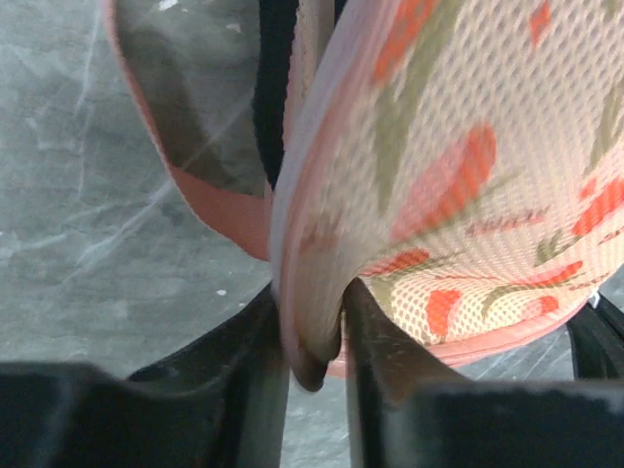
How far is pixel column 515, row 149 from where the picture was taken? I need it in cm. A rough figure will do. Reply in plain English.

It's roughly 10 centimetres from the lens.

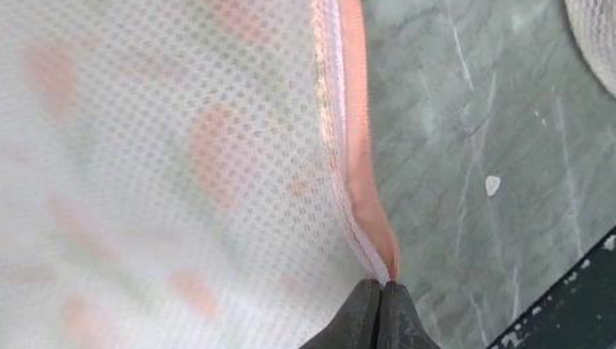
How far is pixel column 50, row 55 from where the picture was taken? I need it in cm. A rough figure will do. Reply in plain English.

It's roughly 23 centimetres from the lens.

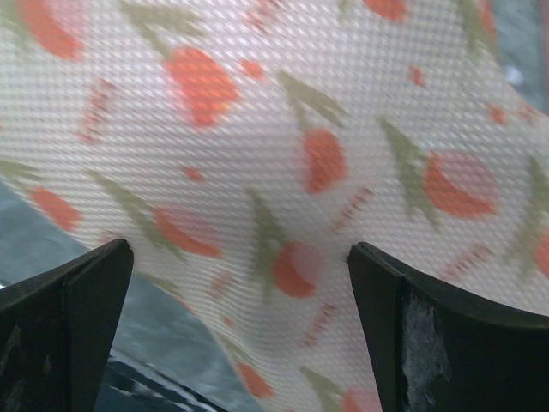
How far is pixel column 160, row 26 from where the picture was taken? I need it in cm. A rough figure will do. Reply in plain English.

It's roughly 10 centimetres from the lens.

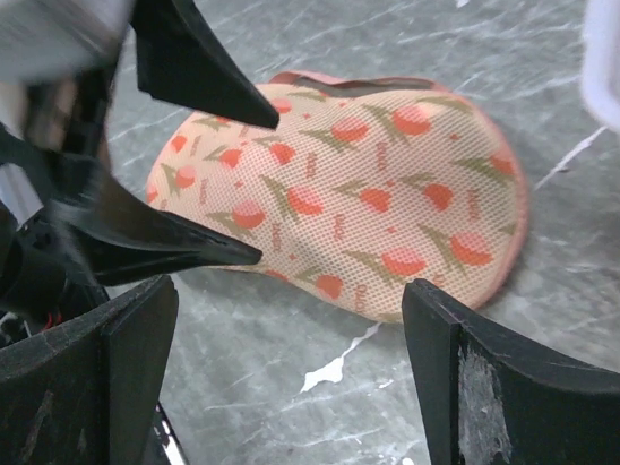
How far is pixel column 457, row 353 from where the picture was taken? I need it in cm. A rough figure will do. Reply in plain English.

It's roughly 9 centimetres from the lens.

